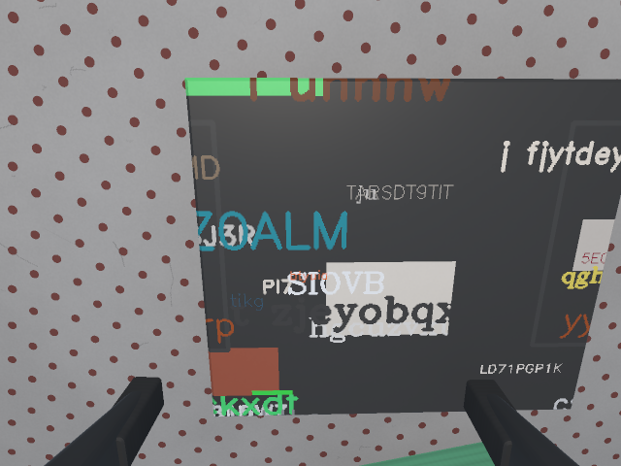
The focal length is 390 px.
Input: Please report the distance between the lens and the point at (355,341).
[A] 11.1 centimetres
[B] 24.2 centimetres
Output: A
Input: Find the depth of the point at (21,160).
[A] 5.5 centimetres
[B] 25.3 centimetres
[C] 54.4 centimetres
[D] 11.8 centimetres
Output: D
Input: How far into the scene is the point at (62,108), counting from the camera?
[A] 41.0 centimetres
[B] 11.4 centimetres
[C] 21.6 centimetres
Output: B
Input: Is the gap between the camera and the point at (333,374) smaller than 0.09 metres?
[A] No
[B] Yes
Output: A
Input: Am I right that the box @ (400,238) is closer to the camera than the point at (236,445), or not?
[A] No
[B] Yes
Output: B
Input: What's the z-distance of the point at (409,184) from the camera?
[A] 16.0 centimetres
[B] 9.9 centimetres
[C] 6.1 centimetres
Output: B
